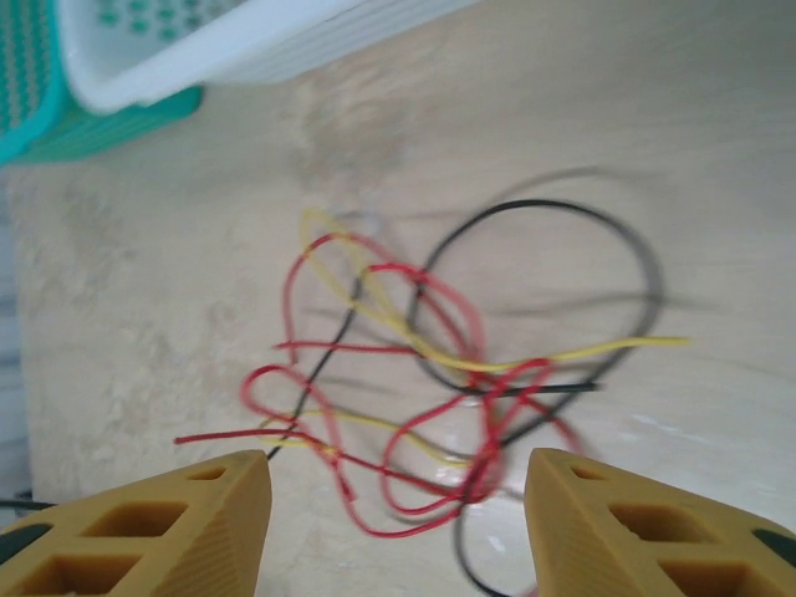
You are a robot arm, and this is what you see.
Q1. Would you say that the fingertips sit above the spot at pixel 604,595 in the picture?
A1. Yes.

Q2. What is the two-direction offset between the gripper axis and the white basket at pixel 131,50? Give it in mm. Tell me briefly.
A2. Move 136 millimeters to the left and 73 millimeters up.

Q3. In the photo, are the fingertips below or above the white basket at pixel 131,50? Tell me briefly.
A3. The fingertips appear below the white basket at pixel 131,50 in the photo.

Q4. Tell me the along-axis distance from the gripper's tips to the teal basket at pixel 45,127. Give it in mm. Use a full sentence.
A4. The gripper's remaining advance to be level with the teal basket at pixel 45,127 is 199 millimeters.

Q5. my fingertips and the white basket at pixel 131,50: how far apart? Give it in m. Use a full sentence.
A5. The white basket at pixel 131,50 is located 0.255 meters from the end effector's fingertips.

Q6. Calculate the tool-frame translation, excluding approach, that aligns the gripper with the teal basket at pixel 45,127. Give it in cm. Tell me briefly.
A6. You'd move 18.9 centimeters to the left and 3.6 centimeters up.

